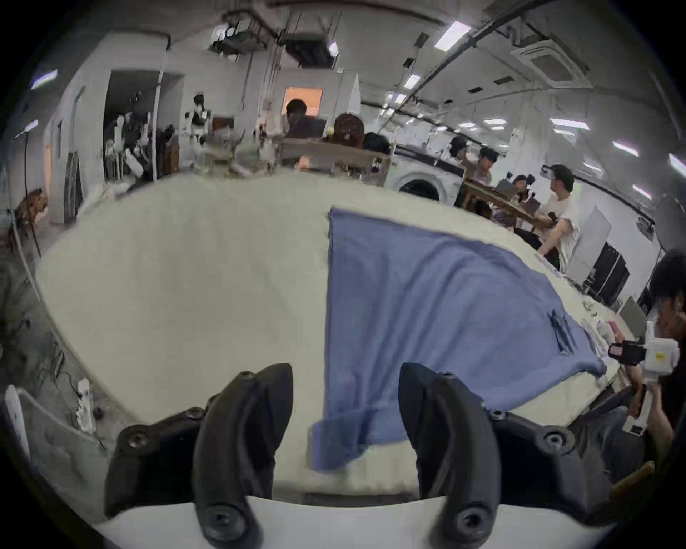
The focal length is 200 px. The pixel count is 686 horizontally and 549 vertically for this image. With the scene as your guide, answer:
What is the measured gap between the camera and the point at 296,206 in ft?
1.526

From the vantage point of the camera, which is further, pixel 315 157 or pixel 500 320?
pixel 315 157

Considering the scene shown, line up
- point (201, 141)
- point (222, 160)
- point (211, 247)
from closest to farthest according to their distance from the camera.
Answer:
point (211, 247) → point (222, 160) → point (201, 141)

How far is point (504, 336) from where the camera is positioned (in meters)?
0.228

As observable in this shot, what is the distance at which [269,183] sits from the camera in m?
0.625

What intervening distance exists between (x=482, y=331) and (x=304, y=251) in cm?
28.8

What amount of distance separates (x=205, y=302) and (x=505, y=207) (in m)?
1.984

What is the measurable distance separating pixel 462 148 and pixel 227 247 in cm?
232.1

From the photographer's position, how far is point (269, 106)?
4.341 meters

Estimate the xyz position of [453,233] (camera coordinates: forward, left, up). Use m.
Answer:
(0.563, -0.339, 0.129)

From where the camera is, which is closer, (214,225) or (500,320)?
(500,320)

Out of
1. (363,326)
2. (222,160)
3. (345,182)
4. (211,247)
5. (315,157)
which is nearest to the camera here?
(363,326)

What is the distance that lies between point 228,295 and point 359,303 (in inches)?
6.11

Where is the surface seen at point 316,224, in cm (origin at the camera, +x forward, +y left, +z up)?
(39.7, 5.3, 10.1)

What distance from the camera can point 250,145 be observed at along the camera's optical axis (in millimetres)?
652

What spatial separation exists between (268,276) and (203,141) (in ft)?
12.787

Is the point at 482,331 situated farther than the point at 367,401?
Yes

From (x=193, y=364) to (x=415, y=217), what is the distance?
65.3 cm

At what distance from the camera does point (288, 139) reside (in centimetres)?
119.7

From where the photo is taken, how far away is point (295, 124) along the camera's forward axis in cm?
116.0

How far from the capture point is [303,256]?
29.7cm

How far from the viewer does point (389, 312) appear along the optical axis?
238 millimetres

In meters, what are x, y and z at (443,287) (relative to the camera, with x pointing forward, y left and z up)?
(0.297, -0.159, -0.020)
